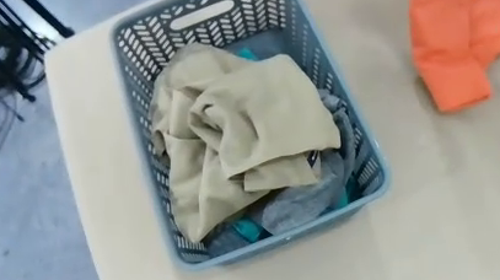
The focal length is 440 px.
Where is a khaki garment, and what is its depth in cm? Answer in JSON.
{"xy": [238, 123], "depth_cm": 40.2}
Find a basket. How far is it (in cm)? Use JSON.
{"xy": [254, 4], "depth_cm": 55.1}
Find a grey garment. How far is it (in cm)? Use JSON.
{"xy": [294, 206], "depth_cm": 45.9}
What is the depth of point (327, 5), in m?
0.62
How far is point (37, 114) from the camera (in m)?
1.56
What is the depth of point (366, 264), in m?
0.52
